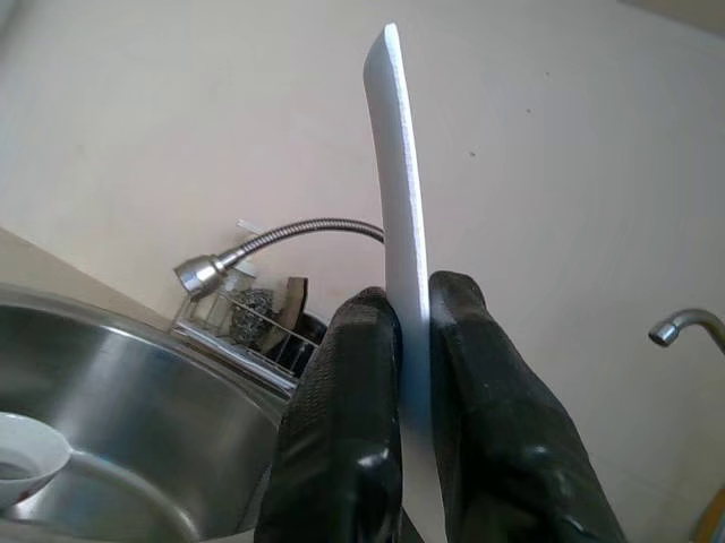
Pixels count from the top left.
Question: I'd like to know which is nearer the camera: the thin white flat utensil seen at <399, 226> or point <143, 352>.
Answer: the thin white flat utensil seen at <399, 226>

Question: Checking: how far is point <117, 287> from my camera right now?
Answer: 70.3 cm

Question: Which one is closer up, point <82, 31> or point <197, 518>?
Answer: point <197, 518>

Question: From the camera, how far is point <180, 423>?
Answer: 54.7 cm

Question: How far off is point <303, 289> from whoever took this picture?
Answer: 59.9 cm

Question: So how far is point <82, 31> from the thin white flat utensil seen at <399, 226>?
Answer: 102.1 cm

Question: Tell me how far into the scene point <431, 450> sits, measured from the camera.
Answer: 7.8 cm

